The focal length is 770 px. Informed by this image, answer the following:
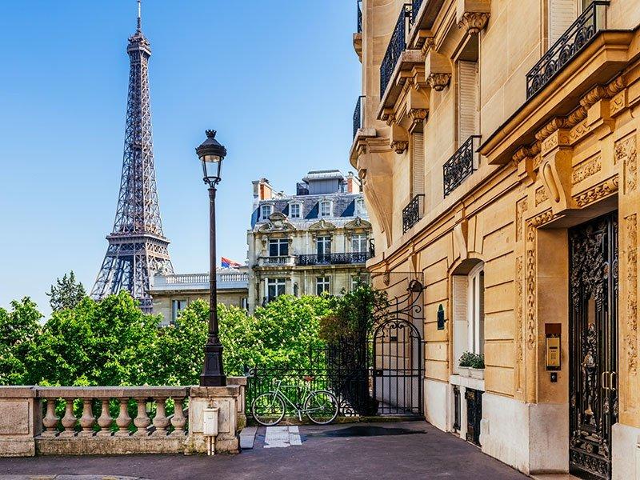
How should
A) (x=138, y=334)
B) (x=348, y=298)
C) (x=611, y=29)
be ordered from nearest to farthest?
(x=611, y=29) → (x=348, y=298) → (x=138, y=334)

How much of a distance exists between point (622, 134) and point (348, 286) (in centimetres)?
5919

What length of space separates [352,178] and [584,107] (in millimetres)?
66137

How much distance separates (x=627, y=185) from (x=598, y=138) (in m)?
0.94

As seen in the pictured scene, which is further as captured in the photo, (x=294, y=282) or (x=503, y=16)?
(x=294, y=282)

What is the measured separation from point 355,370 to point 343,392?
1.02m

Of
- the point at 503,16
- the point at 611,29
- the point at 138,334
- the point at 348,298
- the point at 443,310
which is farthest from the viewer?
the point at 138,334

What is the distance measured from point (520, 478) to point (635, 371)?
3272mm

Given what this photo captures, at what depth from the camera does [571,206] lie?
907 cm

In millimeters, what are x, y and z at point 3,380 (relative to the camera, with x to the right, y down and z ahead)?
(-15442, 6852, 37500)

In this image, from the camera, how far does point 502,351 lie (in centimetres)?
1153

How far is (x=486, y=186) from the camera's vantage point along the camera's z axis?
40.9 feet

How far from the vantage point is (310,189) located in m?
76.6

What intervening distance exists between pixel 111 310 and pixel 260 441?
96.1ft

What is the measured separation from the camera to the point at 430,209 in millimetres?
17469

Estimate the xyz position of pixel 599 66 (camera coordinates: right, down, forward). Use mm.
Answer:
(2705, -1683, 7434)

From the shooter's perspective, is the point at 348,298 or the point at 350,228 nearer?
the point at 348,298

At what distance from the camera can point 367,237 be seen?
219 feet

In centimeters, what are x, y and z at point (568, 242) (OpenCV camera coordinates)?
(333, 4, 1029)

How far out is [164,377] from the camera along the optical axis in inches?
1634

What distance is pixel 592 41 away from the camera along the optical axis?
7348 millimetres

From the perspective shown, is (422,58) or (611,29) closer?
(611,29)

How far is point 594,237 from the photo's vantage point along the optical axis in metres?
9.65
